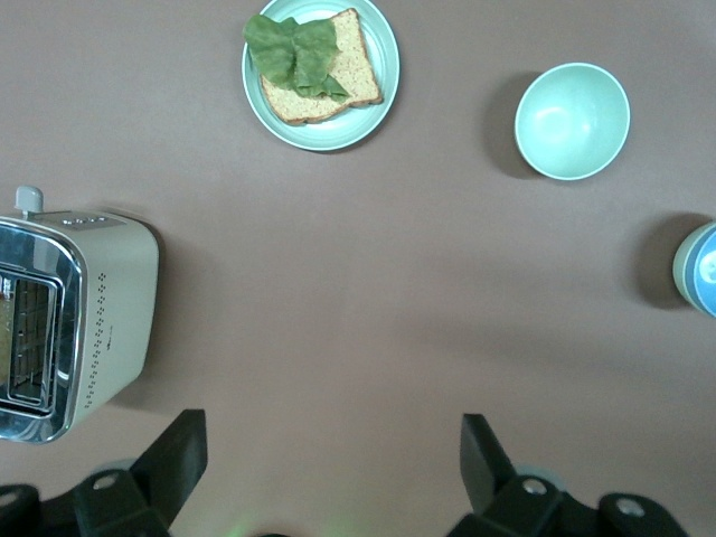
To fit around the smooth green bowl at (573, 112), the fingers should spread 13.2 centimeters.
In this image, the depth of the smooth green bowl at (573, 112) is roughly 55.1 centimeters.
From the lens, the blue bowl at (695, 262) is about 52.6 centimeters away.
